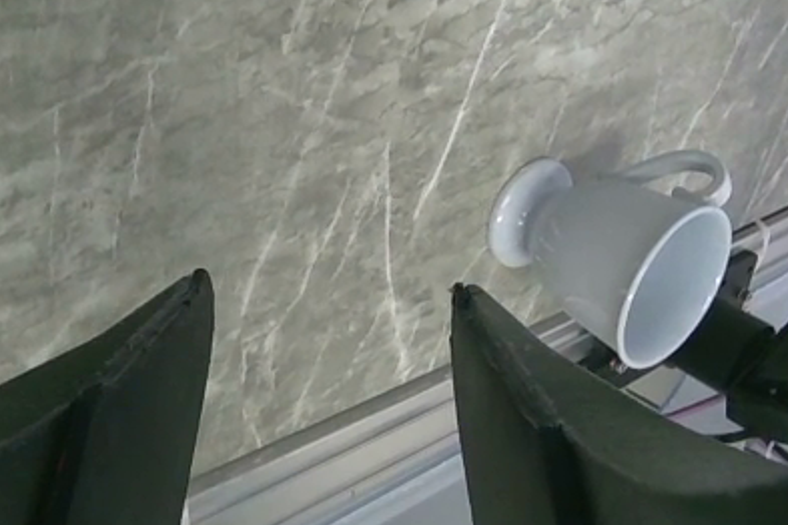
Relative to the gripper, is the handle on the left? No
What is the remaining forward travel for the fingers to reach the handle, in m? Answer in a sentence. The fingertips would draw level with the handle after a forward move of 0.194 metres.
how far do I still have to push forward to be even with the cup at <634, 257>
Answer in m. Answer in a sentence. The along-axis distance from the fingertips to the cup at <634, 257> works out to 0.124 metres.
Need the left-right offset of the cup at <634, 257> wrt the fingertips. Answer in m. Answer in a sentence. Relative to the jaws, the side-to-side position of the cup at <634, 257> is 0.126 metres to the right.
